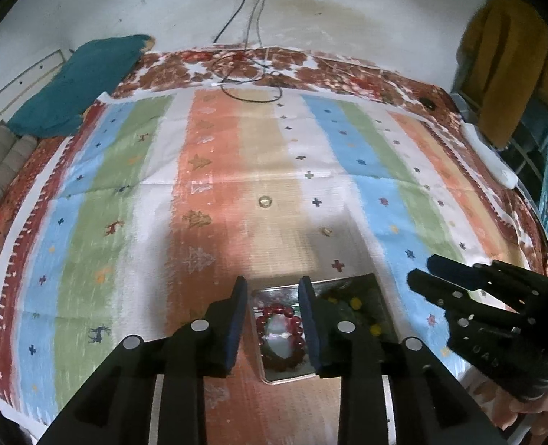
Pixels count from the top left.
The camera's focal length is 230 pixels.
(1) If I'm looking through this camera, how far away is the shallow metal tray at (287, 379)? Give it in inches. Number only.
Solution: 6.3
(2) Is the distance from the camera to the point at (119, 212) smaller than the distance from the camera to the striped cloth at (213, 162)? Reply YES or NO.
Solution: YES
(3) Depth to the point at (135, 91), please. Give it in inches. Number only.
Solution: 22.4
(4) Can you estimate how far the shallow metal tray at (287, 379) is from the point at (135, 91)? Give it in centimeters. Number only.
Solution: 84.9
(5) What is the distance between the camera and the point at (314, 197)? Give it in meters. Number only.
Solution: 0.384
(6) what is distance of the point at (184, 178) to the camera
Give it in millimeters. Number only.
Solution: 365
